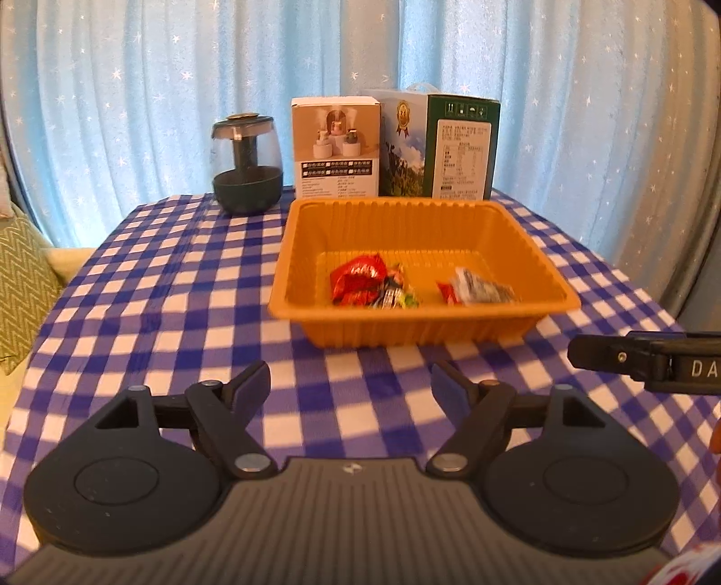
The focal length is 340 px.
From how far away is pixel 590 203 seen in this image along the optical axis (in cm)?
75.4

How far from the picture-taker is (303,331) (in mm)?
312

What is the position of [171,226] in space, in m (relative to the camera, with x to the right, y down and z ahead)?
(-0.308, -0.101, 0.513)

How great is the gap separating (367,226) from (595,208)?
77.4cm

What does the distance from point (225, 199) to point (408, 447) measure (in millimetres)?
466

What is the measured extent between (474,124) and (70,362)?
0.58m

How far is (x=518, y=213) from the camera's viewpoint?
554mm

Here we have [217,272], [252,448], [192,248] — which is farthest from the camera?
[192,248]

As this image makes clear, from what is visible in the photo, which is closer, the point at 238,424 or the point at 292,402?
the point at 238,424

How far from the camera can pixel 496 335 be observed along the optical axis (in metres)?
0.29

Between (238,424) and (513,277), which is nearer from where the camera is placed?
(238,424)

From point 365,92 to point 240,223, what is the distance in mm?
356

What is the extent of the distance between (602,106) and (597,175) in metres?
0.20

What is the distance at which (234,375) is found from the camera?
0.27 meters

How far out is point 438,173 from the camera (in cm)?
44.4

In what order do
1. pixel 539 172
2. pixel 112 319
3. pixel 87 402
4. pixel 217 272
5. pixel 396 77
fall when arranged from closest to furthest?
pixel 87 402 → pixel 112 319 → pixel 217 272 → pixel 396 77 → pixel 539 172

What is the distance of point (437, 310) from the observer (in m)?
0.24

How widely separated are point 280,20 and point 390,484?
2.759ft

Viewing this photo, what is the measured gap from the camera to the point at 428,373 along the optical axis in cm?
27.3

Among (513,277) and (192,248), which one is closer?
(513,277)

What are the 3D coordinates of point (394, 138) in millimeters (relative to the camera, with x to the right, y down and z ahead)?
(68, -234, 498)

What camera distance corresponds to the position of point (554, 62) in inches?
22.59

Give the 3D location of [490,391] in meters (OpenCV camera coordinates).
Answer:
(0.042, 0.032, 0.091)
